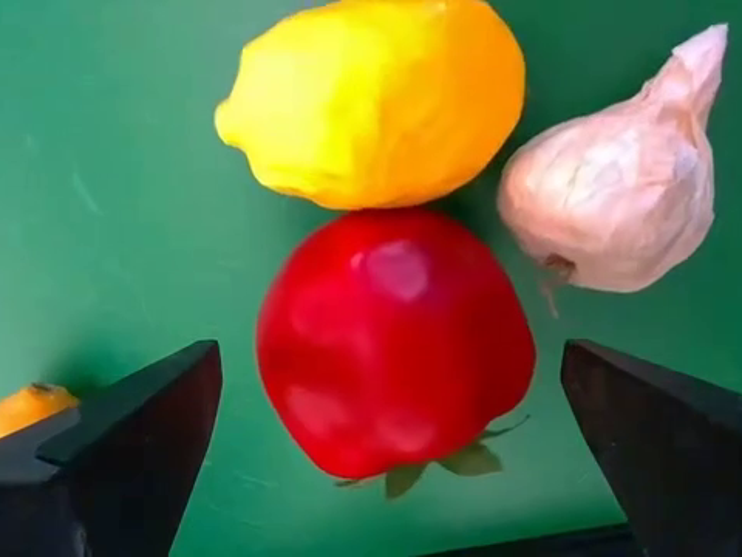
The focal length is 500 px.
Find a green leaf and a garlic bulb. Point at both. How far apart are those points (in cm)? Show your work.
Green leaf: pixel (473, 461), depth: about 18.8 cm
Garlic bulb: pixel (605, 203), depth: about 10.8 cm
Difference across the image: about 8.5 cm
Depth difference = 18.8 - 10.8 = 8.0 cm
Total distance = sqrt(difference across the image^2 + depth difference^2) = sqrt(8.5^2 + 8.0^2) = 11.7 cm
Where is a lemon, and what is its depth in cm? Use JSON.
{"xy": [367, 115], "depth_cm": 9.9}
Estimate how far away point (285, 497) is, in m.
0.208
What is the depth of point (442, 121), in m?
0.101
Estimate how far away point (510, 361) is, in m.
0.109
